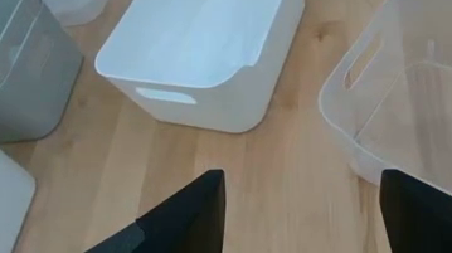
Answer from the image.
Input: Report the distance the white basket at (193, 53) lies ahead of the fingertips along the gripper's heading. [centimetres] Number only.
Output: 33.6
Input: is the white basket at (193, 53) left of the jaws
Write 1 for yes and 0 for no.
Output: 1
